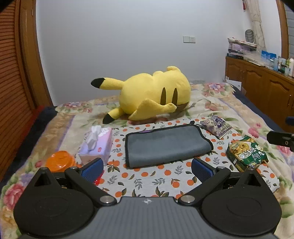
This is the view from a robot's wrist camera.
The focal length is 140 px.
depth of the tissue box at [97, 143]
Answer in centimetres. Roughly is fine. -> About 44 centimeters.
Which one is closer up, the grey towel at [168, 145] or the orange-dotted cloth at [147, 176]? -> The orange-dotted cloth.
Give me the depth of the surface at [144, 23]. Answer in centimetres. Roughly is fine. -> About 127 centimeters.
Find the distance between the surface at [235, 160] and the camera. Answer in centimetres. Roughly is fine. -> About 37 centimeters.
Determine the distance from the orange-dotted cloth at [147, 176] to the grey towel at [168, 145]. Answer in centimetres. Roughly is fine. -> About 14 centimeters.
